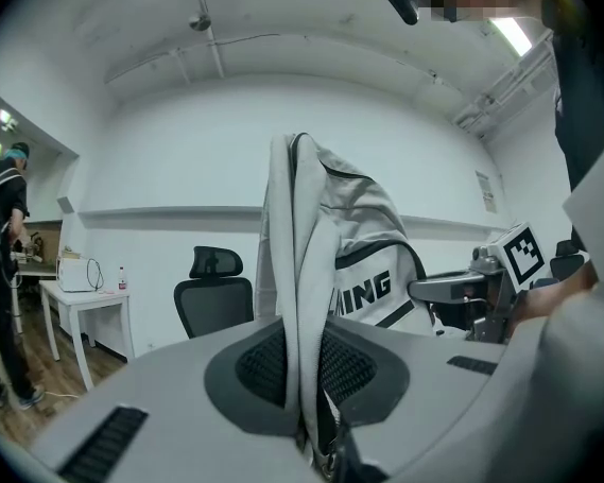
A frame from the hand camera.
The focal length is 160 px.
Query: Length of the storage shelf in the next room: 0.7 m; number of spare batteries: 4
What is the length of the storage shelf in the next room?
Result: 0.7 m
Query: Which is closer to where the photo was taken from, the chair seen at column 211, row 297 or pixel column 255, row 194?
Result: the chair seen at column 211, row 297
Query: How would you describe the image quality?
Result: The picture is bright but a bit soft, with strong wide-angle distortion.
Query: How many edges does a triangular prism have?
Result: Nine edges
Query: I want to know how far pixel column 412, row 185 is from the camera. A rough figure will do. Say it as you would aloud.
Result: one thousand one hundred thirty-six millimetres
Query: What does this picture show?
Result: A wide-angle view of a white-walled room shows a gripper in front of a pale bag with dark lettering, with office chairs, a white table and a person standing at the left.
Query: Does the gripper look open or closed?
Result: It looks closed or nearly closed, with pale fabric between its two sides.
